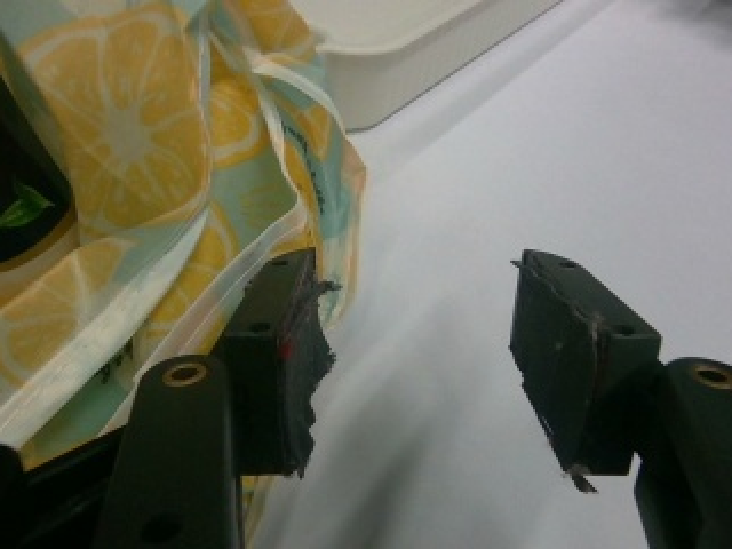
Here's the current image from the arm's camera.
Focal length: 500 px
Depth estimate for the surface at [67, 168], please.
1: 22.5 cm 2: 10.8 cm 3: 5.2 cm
2: 10.8 cm

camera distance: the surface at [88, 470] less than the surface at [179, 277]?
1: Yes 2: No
1: Yes

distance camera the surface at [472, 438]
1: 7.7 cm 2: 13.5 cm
2: 13.5 cm

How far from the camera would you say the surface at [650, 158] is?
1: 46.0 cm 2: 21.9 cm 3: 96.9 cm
2: 21.9 cm

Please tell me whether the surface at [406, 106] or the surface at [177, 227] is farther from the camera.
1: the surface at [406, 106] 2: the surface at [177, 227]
1: the surface at [406, 106]

